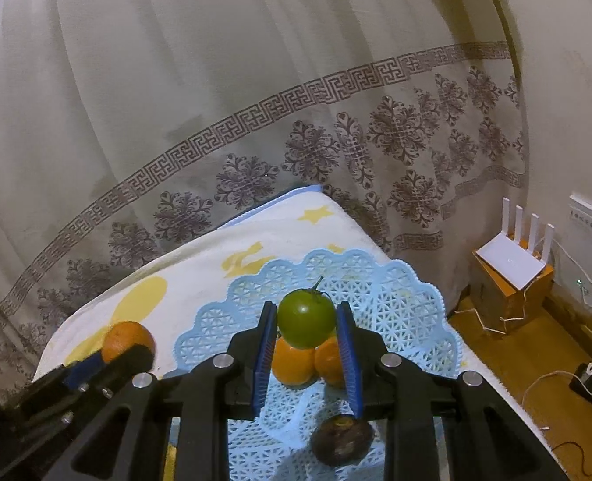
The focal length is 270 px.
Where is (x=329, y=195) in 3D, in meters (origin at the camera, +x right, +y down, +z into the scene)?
(0.074, -0.101, 0.595)

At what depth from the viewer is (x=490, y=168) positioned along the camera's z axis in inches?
26.15

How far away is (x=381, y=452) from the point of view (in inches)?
4.52

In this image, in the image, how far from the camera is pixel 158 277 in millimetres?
471

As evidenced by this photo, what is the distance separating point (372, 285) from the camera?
0.215 m

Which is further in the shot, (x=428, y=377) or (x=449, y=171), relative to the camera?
(x=449, y=171)

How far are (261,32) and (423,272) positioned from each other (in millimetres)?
682

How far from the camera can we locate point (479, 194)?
69.1cm

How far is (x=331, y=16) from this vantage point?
34.6 centimetres

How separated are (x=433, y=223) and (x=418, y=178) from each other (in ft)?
0.401

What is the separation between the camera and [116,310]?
1.411 feet

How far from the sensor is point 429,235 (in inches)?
22.94

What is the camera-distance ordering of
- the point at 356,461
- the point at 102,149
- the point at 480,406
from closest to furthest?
the point at 480,406 → the point at 356,461 → the point at 102,149

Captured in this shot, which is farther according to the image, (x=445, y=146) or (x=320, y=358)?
(x=445, y=146)

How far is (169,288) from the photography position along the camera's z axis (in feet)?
1.374

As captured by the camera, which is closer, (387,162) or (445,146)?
(387,162)

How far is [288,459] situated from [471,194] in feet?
2.677

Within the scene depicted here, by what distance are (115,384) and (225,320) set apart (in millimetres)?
138

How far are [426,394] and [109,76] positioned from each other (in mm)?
618

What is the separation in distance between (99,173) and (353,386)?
601 mm

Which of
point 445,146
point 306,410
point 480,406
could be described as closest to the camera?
point 480,406

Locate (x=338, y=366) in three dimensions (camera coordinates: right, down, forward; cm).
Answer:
(2.8, 8.4, 16.5)

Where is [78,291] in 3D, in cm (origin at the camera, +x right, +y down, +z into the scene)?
(-58.8, 13.5, 54.2)
